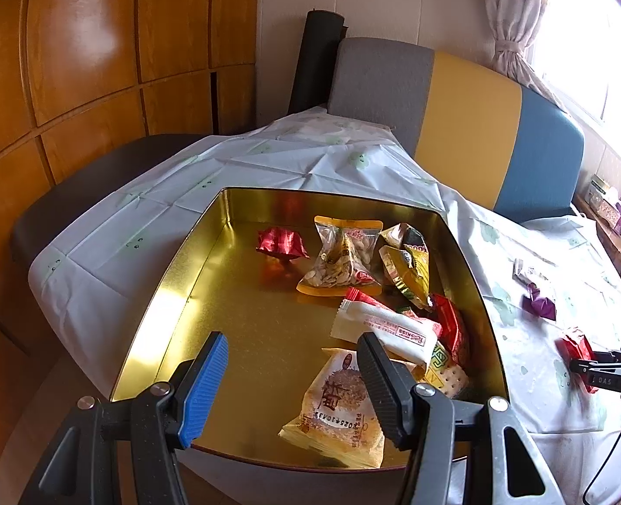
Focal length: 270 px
The z-distance from the camera to point (x=275, y=259) is 29.2 centimeters.
Point (x=199, y=160) sits 49.1 centimeters from the camera.
Between point (x=100, y=176) and point (x=233, y=130), the one closer to the camera is point (x=100, y=176).
The z-distance from the camera to point (x=256, y=466) is 14.3 centimeters.
Comparing how far point (x=278, y=34) and point (x=283, y=467) are from the camera, the farther is point (x=278, y=34).
The real-world distance between point (x=283, y=467) and point (x=199, y=160) is approximately 53.4 centimeters.
